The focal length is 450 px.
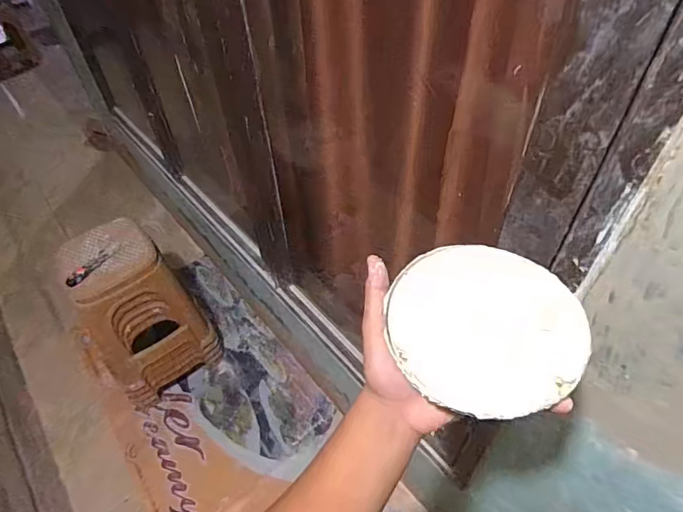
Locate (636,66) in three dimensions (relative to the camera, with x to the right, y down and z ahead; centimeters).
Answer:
(22.7, -14.7, 36.6)

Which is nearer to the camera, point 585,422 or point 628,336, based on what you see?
point 628,336

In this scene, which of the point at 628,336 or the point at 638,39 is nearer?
the point at 638,39

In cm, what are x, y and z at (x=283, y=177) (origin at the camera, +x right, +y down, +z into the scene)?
(-16.2, -21.5, 122.1)

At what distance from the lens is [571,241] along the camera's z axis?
1.621 ft

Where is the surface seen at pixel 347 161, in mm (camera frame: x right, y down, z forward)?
(11, -260, 1237)

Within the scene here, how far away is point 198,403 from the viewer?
1.595m

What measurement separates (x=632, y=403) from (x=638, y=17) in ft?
1.338

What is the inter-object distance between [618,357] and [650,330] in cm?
6.1

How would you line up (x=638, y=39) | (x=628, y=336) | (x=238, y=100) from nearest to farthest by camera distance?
1. (x=638, y=39)
2. (x=628, y=336)
3. (x=238, y=100)

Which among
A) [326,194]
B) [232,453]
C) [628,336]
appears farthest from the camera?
[232,453]

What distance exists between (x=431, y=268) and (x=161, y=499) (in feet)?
4.564

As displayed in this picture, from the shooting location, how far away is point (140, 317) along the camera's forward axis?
4.412ft

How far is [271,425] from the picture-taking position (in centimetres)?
152.4

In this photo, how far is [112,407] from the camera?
1.522m

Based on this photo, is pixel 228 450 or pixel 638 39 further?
pixel 228 450

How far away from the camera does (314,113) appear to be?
3.669 ft

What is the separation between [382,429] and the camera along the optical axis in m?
0.363

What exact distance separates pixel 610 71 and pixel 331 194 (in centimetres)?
96.5

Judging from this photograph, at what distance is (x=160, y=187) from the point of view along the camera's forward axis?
7.376 feet

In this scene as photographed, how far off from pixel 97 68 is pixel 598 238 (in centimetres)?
236.5

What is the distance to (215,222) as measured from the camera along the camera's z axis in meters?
1.715

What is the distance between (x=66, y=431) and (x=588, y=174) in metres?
1.659
